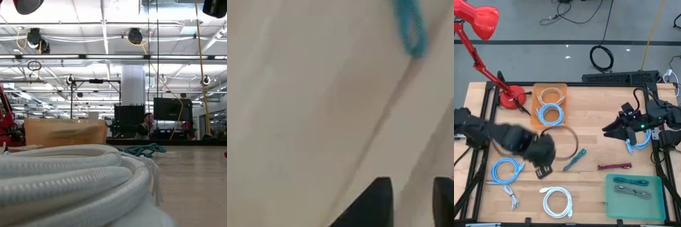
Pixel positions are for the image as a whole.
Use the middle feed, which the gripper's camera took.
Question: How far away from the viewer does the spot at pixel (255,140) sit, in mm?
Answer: Approximately 328 millimetres.

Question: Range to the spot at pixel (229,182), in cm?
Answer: The spot at pixel (229,182) sits about 33.0 centimetres away.

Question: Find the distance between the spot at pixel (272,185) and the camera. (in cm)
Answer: 33.1 centimetres, roughly.

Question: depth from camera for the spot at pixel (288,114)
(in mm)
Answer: 327 millimetres.

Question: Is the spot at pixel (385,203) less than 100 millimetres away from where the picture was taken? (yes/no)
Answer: Yes.

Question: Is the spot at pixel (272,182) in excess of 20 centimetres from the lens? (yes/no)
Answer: Yes.

